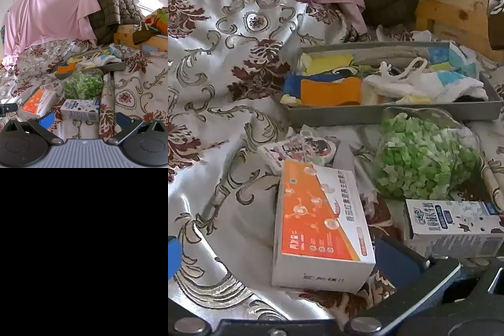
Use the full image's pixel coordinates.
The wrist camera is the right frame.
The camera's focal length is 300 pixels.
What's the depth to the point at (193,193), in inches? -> 11.5 inches
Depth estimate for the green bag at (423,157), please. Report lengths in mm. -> 334 millimetres
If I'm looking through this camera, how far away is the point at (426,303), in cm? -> 7.4 centimetres
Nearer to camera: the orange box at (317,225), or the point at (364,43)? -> the orange box at (317,225)
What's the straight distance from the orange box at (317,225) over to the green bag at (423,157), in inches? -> 6.2 inches
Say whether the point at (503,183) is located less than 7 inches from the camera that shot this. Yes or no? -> no
